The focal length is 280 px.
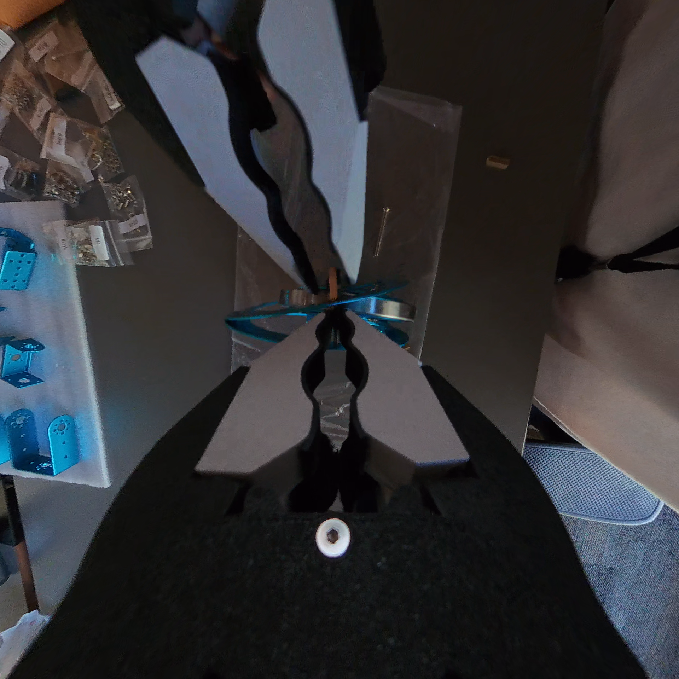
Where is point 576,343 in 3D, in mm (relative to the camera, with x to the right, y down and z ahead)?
(189, 4, 228)

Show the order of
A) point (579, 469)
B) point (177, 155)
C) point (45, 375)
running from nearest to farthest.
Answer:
1. point (177, 155)
2. point (45, 375)
3. point (579, 469)

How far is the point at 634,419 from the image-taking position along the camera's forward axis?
0.199 metres

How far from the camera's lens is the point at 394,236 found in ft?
0.762

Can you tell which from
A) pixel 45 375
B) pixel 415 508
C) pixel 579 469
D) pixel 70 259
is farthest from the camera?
pixel 579 469

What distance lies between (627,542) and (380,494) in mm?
1326

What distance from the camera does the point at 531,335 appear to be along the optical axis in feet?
0.753

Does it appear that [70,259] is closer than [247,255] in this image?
No

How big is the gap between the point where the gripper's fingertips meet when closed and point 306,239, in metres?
0.120

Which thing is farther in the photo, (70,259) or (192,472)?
(70,259)

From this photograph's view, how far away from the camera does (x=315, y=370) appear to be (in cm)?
10.3

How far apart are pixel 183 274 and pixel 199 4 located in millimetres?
210

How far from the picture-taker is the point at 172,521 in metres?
0.055

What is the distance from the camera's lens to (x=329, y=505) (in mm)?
287

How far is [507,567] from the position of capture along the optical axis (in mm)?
46

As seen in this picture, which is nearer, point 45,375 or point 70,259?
point 70,259

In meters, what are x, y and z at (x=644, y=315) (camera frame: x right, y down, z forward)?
(0.190, -0.015, 0.177)

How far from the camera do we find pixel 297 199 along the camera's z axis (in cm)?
24.0

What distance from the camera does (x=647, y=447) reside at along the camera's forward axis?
19.6cm

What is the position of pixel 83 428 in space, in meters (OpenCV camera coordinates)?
(-0.290, 0.100, 0.322)

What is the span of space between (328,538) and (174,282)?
0.938 feet

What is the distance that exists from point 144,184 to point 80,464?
0.323 meters

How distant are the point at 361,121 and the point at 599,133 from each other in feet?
0.682

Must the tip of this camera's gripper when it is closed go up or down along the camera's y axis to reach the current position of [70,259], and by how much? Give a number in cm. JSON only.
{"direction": "up", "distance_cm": 6.4}

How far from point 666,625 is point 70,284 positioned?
1.938 meters

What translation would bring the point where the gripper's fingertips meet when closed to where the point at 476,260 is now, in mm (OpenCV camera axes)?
(109, -48, 73)

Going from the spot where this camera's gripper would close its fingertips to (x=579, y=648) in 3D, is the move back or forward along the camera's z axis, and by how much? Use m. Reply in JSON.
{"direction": "back", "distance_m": 0.114}
